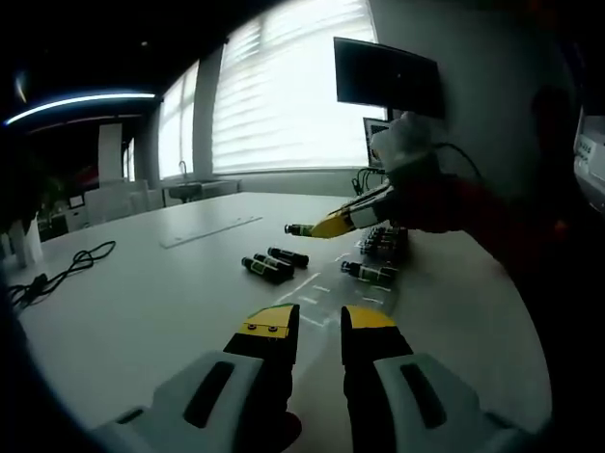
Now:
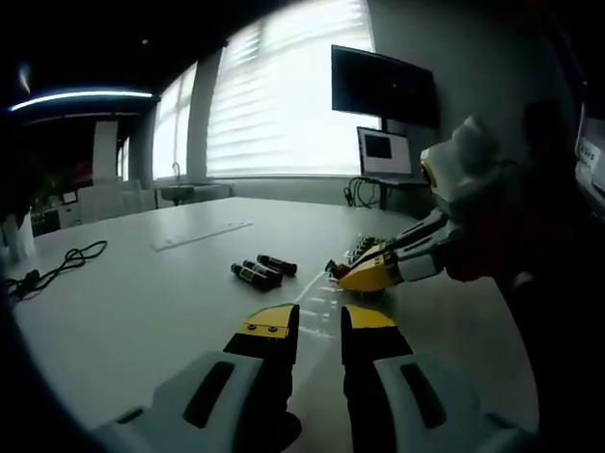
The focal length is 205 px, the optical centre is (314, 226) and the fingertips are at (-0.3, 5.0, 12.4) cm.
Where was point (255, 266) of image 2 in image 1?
[266, 259]
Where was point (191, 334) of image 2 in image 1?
[201, 330]
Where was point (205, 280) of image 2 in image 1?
[214, 276]
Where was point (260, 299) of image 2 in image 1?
[271, 291]
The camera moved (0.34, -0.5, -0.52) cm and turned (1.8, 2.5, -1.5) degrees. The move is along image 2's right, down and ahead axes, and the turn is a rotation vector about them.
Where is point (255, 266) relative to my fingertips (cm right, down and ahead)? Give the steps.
Same point in image 1: (266, 259)
Lens distortion: small
Without the rotation = (266, 259) rotated by (-1.8, -2.5, 1.5) degrees = (255, 265)
Parallax in y = 265 - 266 = -1 px, too small to triangulate
Estimated depth ≈ 29.1 cm
Right of the camera ≈ -8.7 cm
Down from the camera ≈ 5.9 cm
Offset = (right, down, depth) - fingertips = (-8.7, 5.9, 29.1) - (-0.3, 5.0, 12.4) = (-8.4, 0.9, 16.7) cm
Would the fingertips close on that exact spot? no
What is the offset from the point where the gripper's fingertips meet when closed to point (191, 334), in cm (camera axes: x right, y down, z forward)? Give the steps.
Same point in image 1: (201, 330)
Lens distortion: too large to triangulate
Estimated depth ≈ 17.5 cm
Right of the camera ≈ -13.7 cm
Down from the camera ≈ 12.1 cm
Offset = (right, down, depth) - fingertips = (-13.7, 12.1, 17.5) - (-0.3, 5.0, 12.4) = (-13.4, 7.1, 5.1) cm
Would the fingertips close on that exact spot? no
